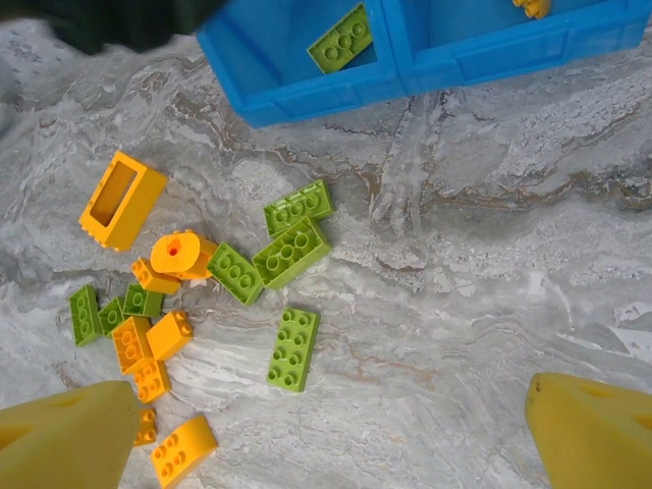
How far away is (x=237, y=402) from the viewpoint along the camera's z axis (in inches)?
13.58

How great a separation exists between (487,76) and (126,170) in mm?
404

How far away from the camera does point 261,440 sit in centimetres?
32.6

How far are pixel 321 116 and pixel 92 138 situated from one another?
0.37m

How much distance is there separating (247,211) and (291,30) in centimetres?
20.6

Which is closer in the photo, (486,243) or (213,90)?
(486,243)

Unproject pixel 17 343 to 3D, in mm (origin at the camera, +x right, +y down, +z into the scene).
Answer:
(-397, 127, 505)

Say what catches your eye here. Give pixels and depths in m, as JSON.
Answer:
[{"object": "green brick", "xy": [341, 39], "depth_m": 0.359}]

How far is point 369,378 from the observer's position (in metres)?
0.30

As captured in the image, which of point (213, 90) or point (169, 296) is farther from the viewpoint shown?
point (213, 90)

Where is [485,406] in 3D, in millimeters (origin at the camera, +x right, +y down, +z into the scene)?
(105, 108, 263)

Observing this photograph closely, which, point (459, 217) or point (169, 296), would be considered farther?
point (169, 296)

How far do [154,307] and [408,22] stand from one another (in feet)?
1.12

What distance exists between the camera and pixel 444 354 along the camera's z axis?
0.927ft

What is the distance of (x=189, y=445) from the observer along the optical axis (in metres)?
0.33

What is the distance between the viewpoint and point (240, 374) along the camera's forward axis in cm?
35.1

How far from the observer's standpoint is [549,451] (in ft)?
0.29

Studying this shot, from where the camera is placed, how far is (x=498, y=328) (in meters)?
0.27
